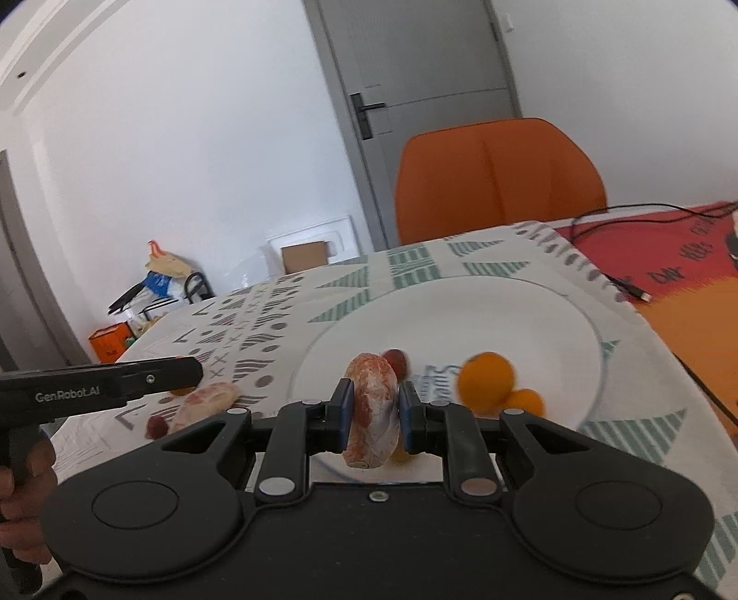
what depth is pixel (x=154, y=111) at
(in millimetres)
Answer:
1373
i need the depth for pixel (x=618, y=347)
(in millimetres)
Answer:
209
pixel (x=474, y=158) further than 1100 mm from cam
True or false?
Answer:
false
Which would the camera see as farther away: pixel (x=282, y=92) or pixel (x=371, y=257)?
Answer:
pixel (x=282, y=92)
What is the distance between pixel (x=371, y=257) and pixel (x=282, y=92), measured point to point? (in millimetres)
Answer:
1379
